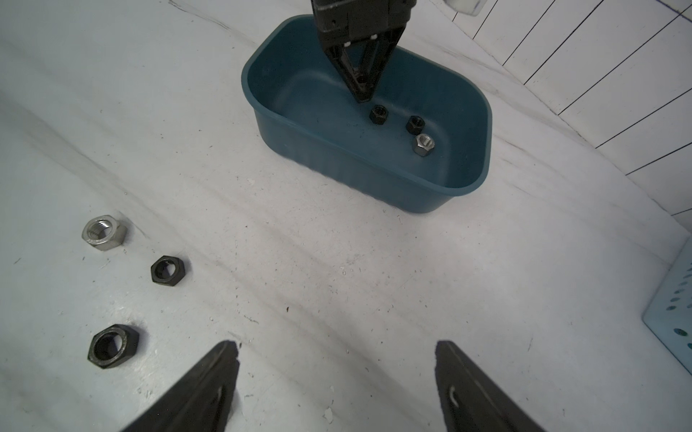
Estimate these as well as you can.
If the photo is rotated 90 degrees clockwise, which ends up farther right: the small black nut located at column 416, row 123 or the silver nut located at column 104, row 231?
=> the small black nut
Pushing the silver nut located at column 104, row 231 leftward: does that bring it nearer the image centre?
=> no
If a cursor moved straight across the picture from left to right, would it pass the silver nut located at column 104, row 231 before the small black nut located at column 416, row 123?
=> yes
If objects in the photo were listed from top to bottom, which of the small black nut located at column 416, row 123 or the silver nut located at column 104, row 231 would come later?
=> the silver nut
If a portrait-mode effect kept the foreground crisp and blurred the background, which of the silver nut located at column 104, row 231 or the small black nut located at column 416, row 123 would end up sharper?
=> the silver nut
